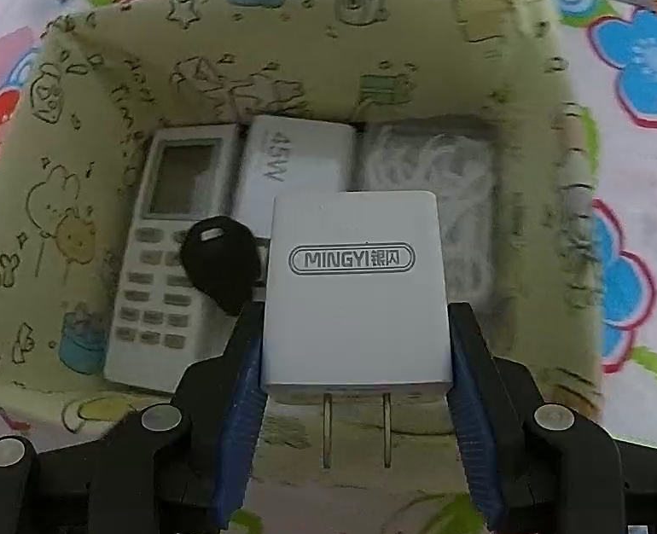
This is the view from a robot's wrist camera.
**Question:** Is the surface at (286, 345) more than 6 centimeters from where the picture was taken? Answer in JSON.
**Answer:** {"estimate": true}

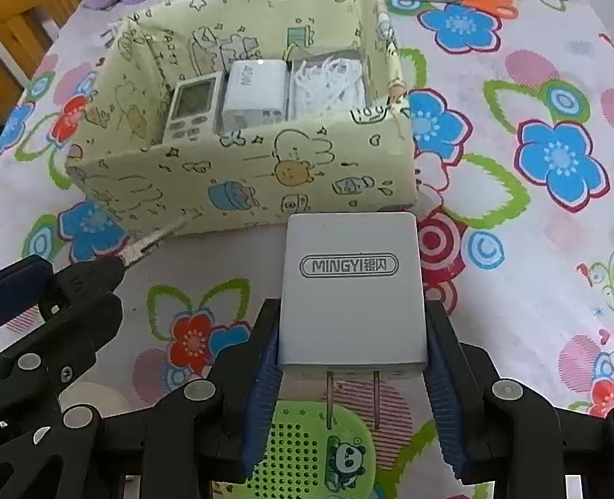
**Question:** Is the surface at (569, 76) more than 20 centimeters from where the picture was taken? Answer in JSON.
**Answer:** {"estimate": true}

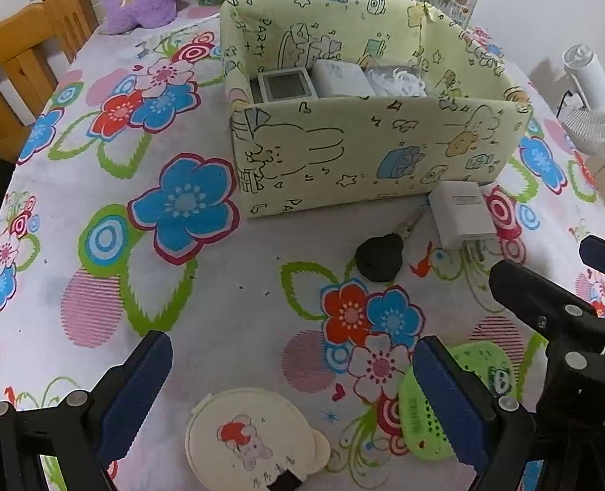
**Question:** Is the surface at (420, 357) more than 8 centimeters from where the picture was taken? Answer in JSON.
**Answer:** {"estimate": true}

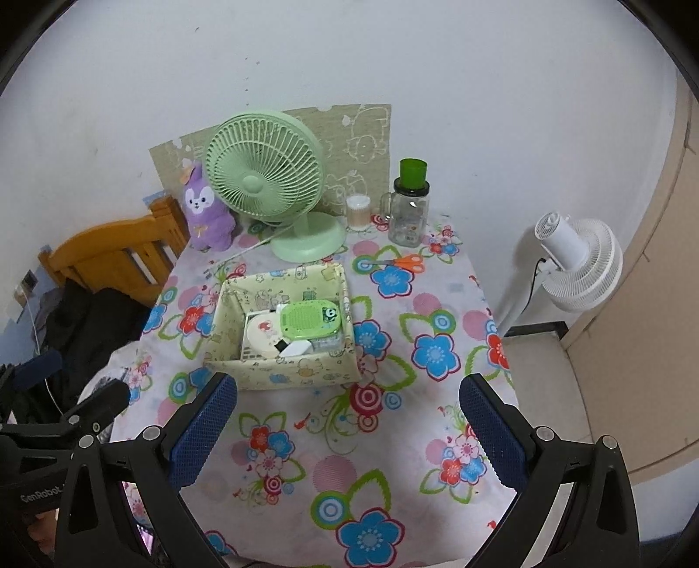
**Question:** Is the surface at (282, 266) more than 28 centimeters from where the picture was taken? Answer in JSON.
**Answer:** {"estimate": true}

